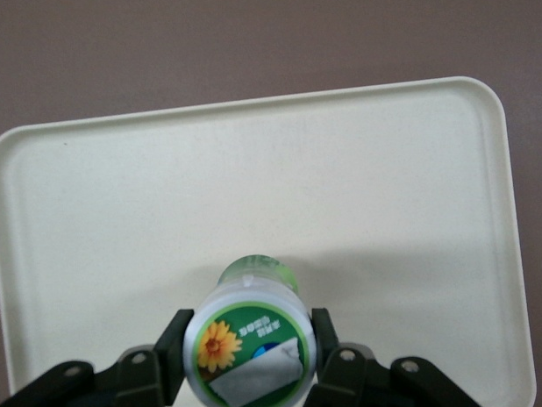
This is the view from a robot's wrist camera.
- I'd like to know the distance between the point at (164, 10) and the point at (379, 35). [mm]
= 169
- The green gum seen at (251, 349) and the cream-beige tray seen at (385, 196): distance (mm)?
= 174
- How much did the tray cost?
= The photo doesn't show what the tray cost, so I can't tell.
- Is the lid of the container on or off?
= The lid is on, so the container is shut.
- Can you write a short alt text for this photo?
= A black gripper holds a small container with a white lid and a green flower label over a pale tray.
